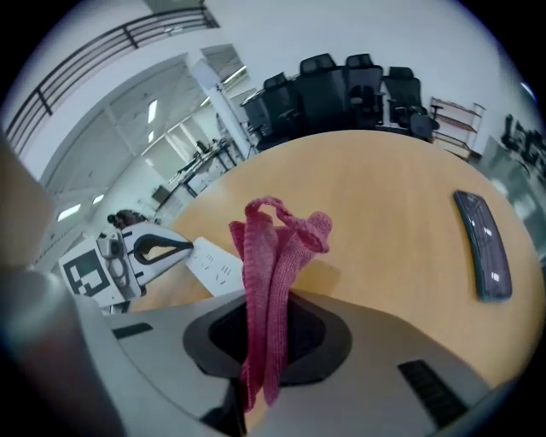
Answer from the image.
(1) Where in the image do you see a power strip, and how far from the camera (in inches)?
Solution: 214,269, 7 inches
